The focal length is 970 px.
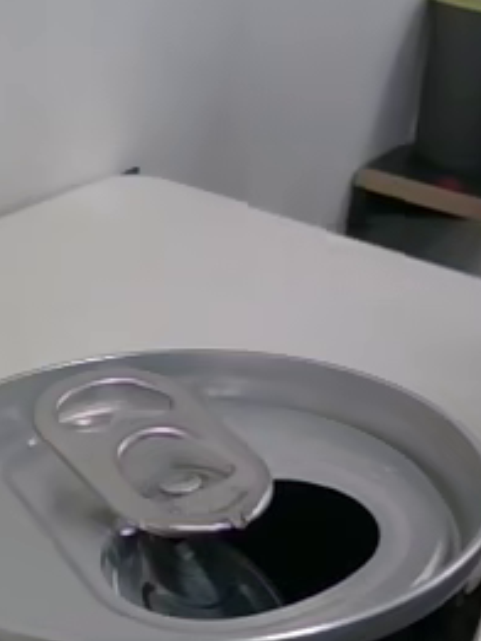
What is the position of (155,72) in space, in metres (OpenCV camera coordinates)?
(-0.073, -0.207, 0.854)

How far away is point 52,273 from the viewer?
2.090 ft

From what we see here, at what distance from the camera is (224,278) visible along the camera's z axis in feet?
2.22

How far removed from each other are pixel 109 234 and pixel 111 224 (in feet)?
0.08

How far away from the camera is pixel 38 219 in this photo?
72.1cm

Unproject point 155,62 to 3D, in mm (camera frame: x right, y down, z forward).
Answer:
(-72, -213, 849)

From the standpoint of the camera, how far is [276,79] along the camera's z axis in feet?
3.53

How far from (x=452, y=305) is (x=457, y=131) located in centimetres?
87.9

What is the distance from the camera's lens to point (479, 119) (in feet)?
4.92

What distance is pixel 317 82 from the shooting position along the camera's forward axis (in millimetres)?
1187

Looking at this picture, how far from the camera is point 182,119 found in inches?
36.23

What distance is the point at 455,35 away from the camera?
1.46 m

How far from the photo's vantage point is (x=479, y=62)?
4.799 feet

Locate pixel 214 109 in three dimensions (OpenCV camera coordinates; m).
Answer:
(-0.026, -0.200, 0.972)
